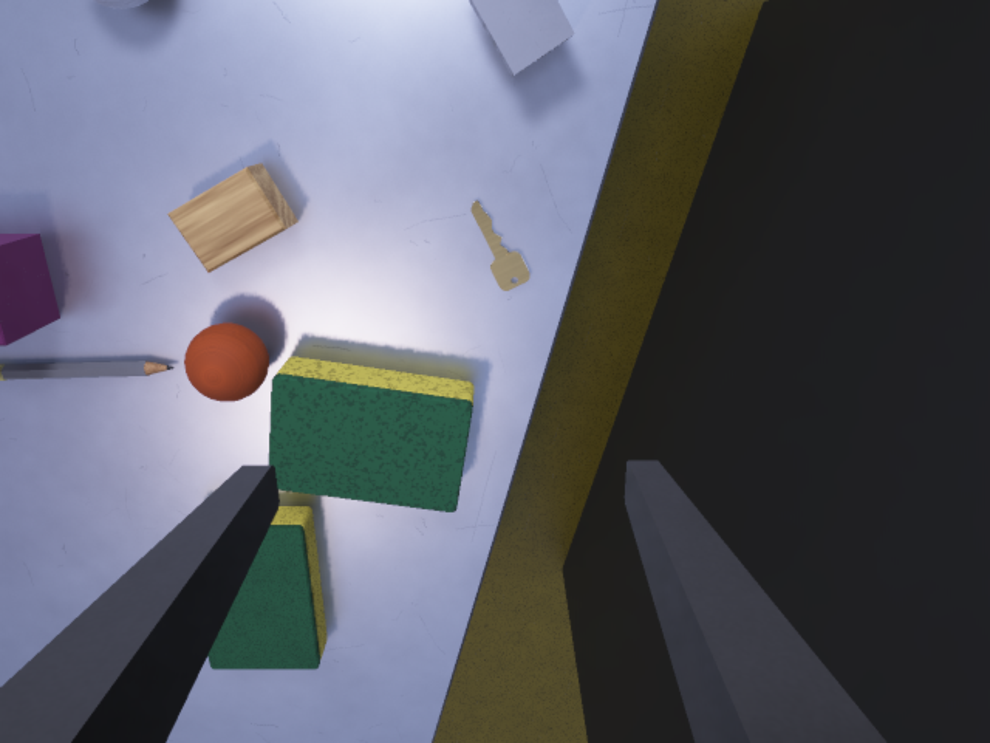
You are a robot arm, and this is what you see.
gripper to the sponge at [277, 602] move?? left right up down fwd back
left by 5.1 inches / down by 8.8 inches / forward by 9.1 inches

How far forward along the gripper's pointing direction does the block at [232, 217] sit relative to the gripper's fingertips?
9.1 inches

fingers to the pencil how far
13.7 inches

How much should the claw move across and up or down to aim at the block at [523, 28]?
right by 0.9 inches / up by 4.1 inches

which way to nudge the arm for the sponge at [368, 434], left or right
left

